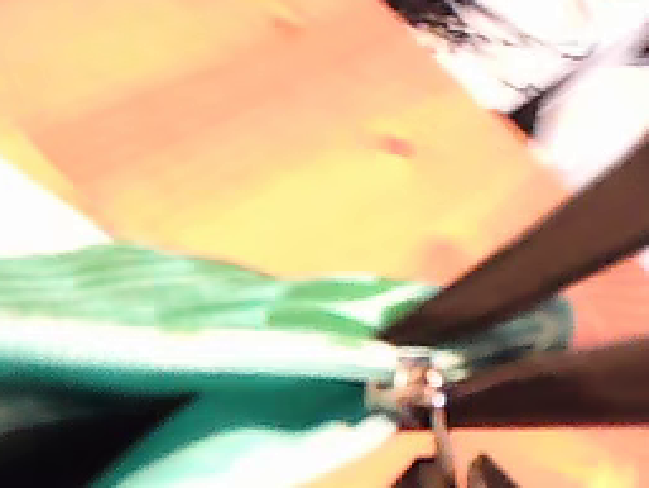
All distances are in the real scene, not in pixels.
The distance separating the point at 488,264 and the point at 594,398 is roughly 1.9 centimetres.
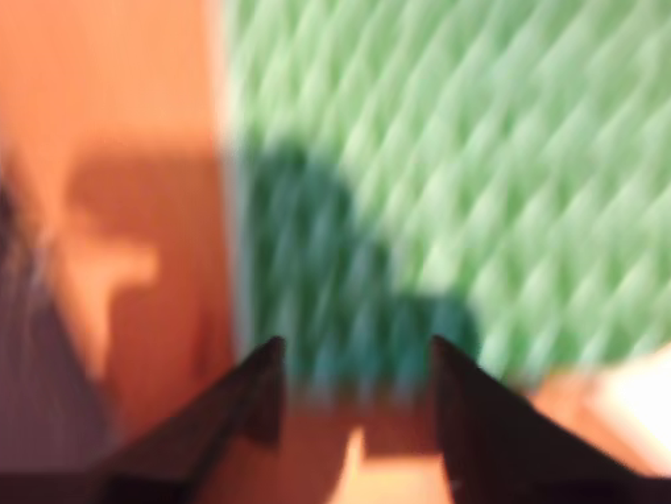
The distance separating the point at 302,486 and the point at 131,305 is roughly 8.4 centimetres.
